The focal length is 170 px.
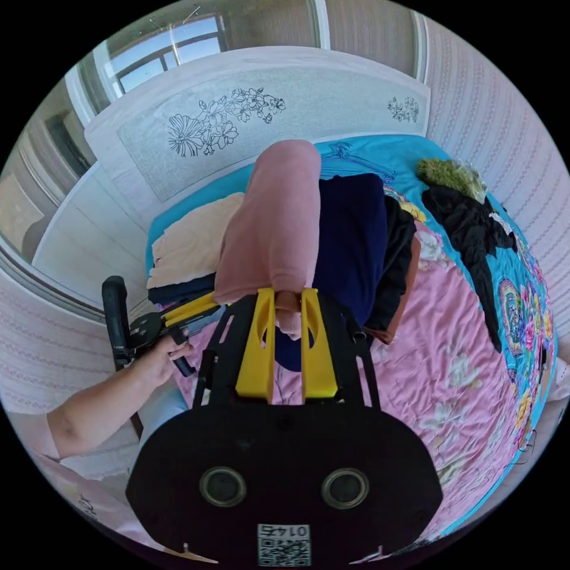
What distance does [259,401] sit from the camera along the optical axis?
0.186 feet

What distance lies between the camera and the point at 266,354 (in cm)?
7.2

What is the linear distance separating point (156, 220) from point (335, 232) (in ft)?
2.17

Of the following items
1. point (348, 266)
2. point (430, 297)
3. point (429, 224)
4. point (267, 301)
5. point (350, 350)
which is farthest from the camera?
point (429, 224)

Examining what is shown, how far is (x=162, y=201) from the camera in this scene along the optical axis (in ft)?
1.66

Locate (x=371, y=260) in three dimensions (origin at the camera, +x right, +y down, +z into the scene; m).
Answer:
(0.098, -0.029, 0.178)

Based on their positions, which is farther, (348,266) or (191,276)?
(191,276)

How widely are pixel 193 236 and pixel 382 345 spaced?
50.6cm

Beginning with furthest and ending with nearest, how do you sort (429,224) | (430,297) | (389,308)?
(429,224) → (430,297) → (389,308)

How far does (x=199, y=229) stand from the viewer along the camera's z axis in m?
0.40

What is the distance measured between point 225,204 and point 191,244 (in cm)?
14.0

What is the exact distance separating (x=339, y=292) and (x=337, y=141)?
0.85m

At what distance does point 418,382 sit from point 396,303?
0.19 m

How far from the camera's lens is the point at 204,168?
0.50 meters

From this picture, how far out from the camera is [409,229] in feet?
0.93

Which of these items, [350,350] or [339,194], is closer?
[350,350]

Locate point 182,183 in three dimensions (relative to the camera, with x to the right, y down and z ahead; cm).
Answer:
(-37.6, -37.5, 50.0)

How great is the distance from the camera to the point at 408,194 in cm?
48.2

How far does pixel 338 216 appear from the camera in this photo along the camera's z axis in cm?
19.1

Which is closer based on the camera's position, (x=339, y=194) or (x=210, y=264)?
(x=339, y=194)

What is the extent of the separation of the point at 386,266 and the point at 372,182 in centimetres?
13.9

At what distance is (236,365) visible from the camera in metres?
0.07

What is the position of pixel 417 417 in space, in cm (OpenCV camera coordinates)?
(27.0, 26.7, 21.8)
